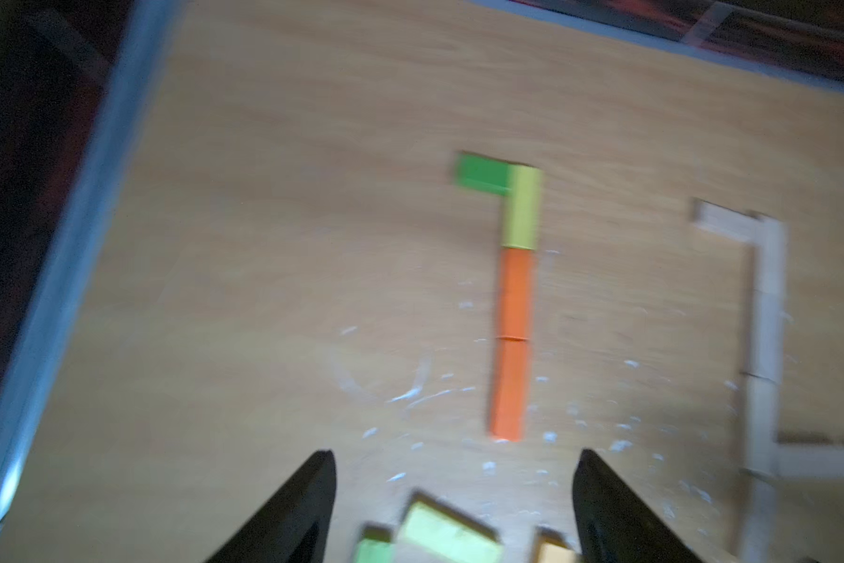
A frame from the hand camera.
- closer to TCP (the light green block near (381, 548)/the yellow-green block near (523, 197)): light green block
- the orange block near (513, 351) left-right relation to gripper: right
- gripper advance to level with the orange block near (513, 351) (millimetres): 195
